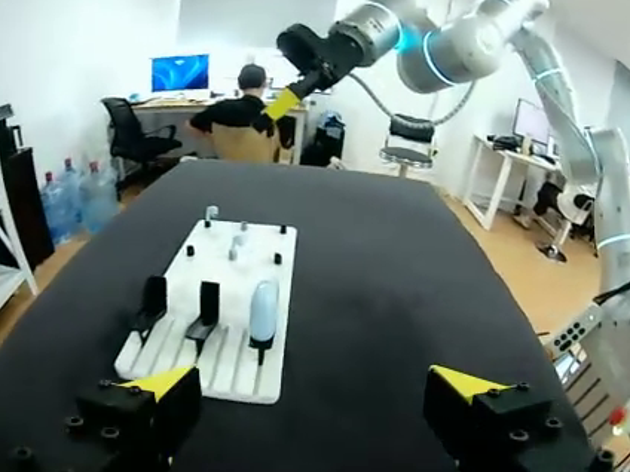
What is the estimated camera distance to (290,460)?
0.625 feet

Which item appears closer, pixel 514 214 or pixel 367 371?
pixel 367 371

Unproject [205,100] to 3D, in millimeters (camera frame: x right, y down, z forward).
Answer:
(-906, -1152, 2341)

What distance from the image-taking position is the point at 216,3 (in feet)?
7.499

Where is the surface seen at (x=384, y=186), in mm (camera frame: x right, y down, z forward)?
(166, -121, 735)

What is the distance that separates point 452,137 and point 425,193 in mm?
2298

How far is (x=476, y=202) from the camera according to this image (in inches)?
109.70

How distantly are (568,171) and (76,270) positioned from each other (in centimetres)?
93.1

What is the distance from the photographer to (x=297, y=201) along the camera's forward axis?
0.603 metres

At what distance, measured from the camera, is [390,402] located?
0.802 feet

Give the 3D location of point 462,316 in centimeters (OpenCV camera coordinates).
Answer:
(18.8, 10.0, 35.6)

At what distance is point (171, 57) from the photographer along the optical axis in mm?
2354

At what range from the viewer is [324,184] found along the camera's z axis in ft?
2.302

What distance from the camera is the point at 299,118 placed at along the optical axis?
91.32 inches

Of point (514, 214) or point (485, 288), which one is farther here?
point (514, 214)

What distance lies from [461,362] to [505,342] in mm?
84

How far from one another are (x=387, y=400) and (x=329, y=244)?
26.6cm

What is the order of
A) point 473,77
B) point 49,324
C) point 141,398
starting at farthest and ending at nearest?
point 473,77, point 49,324, point 141,398

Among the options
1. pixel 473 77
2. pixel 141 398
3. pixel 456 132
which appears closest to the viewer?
pixel 141 398

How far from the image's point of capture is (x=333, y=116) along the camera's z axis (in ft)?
8.625

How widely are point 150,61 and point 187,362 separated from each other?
3.336 m

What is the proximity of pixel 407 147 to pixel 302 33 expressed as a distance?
1973 millimetres
